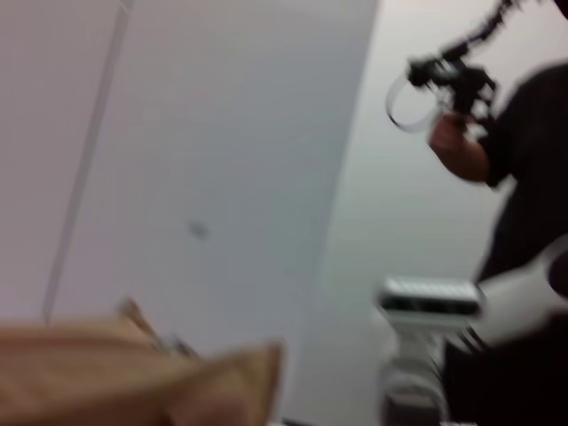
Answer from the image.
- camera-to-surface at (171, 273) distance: 85.7 cm
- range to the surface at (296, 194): 86.4 cm
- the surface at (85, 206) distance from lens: 84.4 cm
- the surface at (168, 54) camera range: 84.0 cm
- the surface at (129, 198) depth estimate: 85.1 cm
